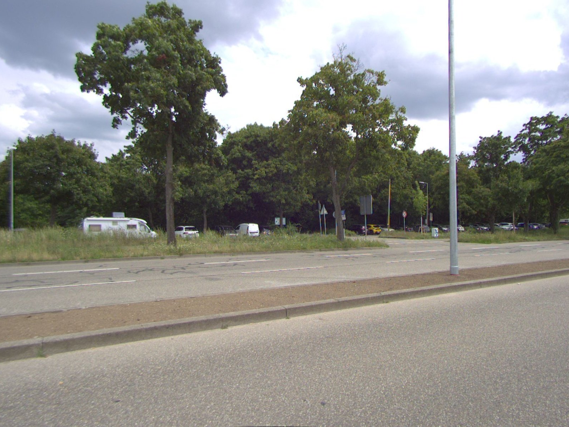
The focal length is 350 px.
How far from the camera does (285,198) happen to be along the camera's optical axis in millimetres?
42889

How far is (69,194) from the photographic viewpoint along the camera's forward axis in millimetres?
36191

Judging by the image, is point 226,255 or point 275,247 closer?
point 226,255

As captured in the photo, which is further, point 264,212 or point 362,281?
point 264,212

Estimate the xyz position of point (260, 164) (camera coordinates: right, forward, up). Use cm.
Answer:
(-296, 4212, 570)

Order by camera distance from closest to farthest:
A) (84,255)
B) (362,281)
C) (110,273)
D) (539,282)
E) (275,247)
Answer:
(362,281) < (539,282) < (110,273) < (84,255) < (275,247)

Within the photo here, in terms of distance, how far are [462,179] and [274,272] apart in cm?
4303

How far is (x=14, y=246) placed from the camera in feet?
45.5

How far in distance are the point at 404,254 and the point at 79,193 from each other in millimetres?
28158

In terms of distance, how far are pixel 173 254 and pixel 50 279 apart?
7709mm

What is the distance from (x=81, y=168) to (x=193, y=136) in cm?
2226

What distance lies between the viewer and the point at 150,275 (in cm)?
917

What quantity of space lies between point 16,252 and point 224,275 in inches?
394

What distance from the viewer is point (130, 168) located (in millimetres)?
37117

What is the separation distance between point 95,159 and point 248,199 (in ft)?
54.8

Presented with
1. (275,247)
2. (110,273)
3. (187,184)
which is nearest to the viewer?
(110,273)

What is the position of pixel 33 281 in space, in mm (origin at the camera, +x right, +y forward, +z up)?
(-5825, 7996, -1518)

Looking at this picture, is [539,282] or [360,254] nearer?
[539,282]

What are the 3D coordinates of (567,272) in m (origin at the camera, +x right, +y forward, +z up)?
(7.61, 9.58, -1.53)

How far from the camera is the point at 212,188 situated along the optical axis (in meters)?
36.7

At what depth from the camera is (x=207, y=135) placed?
20466 mm

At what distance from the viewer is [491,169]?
50263 millimetres

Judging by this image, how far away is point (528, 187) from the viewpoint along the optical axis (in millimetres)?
40240
